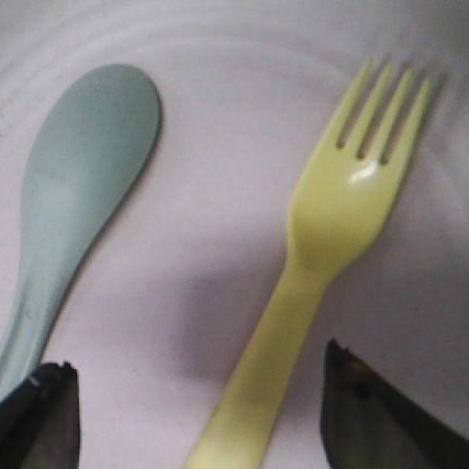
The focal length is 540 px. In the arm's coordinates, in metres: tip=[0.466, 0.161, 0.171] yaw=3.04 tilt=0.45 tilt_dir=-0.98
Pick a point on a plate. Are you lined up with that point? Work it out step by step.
Plate: pixel (201, 122)
Spot straight below the gripper: (244, 355)
Gap right in the image ≈ -0.012 m
Gap up in the image ≈ 0.070 m
Image right, in the arm's axes = (cos(yaw), sin(yaw)) = (cos(3.04), sin(3.04)) = (-0.995, 0.101)
Image up, in the arm's axes = (-sin(yaw), cos(yaw)) = (-0.101, -0.995)
Move = gap right * image right + gap up * image up = -0.012 * (-0.995, 0.101) + 0.070 * (-0.101, -0.995) = (0.005, -0.071) m
New position = tip + move = (0.466, 0.161) + (0.005, -0.071) = (0.471, 0.090) m
Distance to move = sqrt(0.005^2 + (-0.071)^2) = 0.071 m
Lined up (within 0.02 m)? 0.071 >= 0.02, so no
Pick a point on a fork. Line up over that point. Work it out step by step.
Fork: pixel (322, 253)
Spot straight below the gripper: (244, 355)
Gap right in the image ≈ 0.023 m
Gap up in the image ≈ 0.029 m
Image right, in the arm's axes = (cos(yaw), sin(yaw)) = (cos(3.04), sin(3.04)) = (-0.995, 0.101)
Image up, in the arm's axes = (-sin(yaw), cos(yaw)) = (-0.101, -0.995)
Move = gap right * image right + gap up * image up = 0.023 * (-0.995, 0.101) + 0.029 * (-0.101, -0.995) = (-0.026, -0.027) m
New position = tip + move = (0.466, 0.161) + (-0.026, -0.027) = (0.440, 0.134) m
Distance to move = sqrt((-0.026)^2 + (-0.027)^2) = 0.037 m
Lined up already (within 0.02 m)? 0.037 >= 0.02, so no
